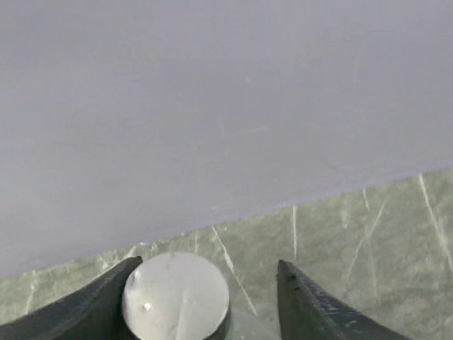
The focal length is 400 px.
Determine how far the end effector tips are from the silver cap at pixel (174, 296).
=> Distance is 0.03 metres.
